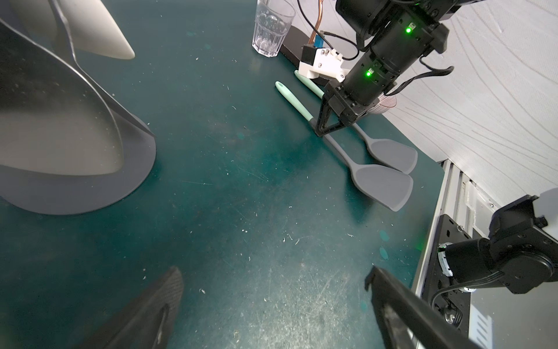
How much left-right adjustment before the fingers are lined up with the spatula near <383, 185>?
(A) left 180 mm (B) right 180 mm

B

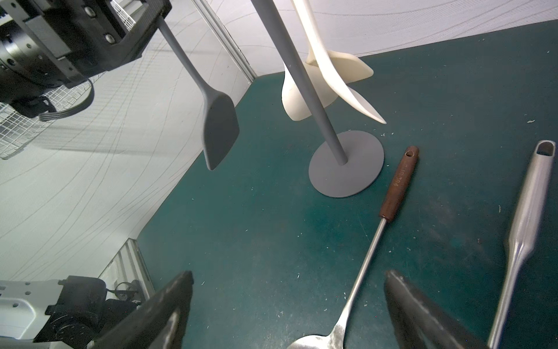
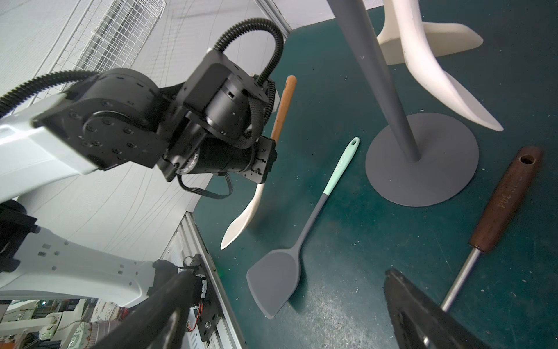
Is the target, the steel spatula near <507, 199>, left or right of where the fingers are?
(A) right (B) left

A

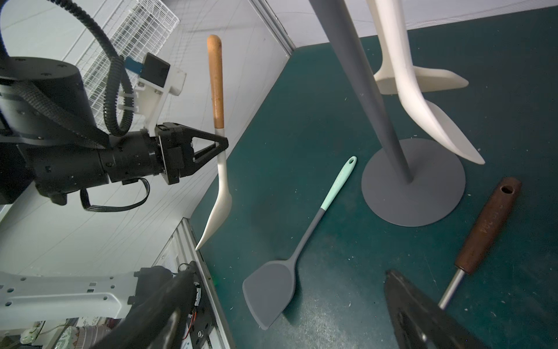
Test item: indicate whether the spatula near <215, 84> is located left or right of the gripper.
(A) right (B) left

B

